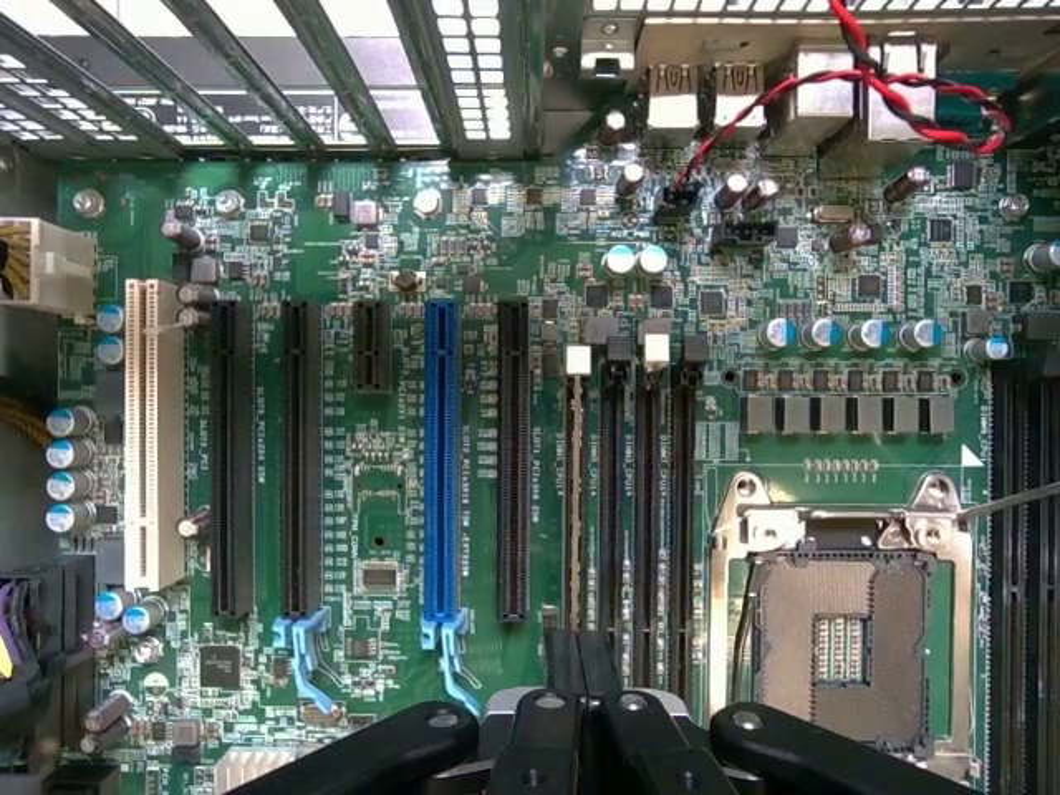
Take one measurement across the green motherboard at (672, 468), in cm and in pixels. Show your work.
Actual size ≈ 23.9 cm
Endpoints: (158, 473), (988, 466)
Size in the image = √((988 - 158)² + (473 - 466)²) = 830 px
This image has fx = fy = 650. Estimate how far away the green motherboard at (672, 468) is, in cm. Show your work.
Distance = focal length · actual size / size in the image = 650 · 23.9 / 830 = 18.7 cm
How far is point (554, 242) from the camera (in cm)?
19.1
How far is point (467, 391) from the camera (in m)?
0.19
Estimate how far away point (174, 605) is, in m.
0.19
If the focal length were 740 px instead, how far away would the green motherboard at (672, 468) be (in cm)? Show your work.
Distance = focal length · actual size / size in the image = 740 · 23.9 / 830 = 21.3 cm
